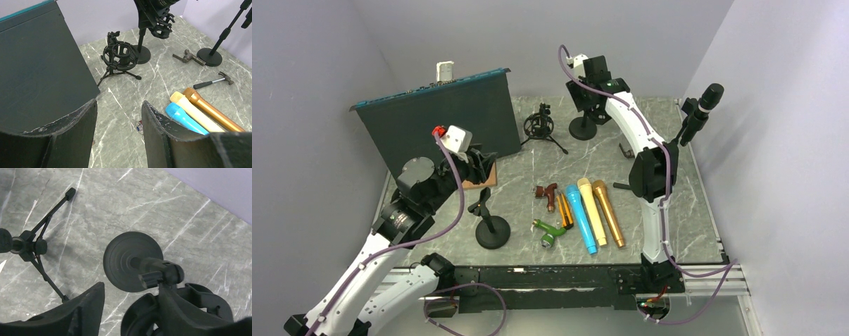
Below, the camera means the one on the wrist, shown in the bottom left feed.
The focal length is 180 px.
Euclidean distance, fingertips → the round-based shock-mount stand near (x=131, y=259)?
16.0 centimeters.
